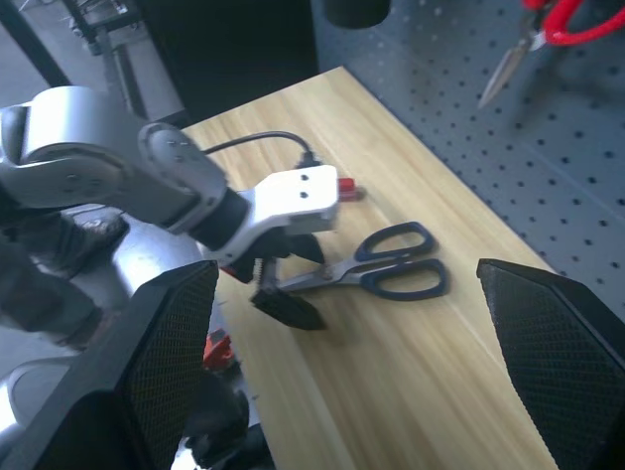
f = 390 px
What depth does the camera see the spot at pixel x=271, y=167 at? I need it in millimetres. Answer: Approximately 488 millimetres.
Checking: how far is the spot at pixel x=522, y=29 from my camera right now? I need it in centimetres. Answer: Approximately 24.7 centimetres.
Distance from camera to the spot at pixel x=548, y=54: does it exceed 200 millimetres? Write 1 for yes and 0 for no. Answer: 1
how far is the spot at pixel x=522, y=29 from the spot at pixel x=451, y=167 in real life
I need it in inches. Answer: Approximately 7.9 inches.
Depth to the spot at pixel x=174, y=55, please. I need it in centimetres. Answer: Approximately 71.3 centimetres.
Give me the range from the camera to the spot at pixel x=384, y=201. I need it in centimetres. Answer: Approximately 42.9 centimetres.
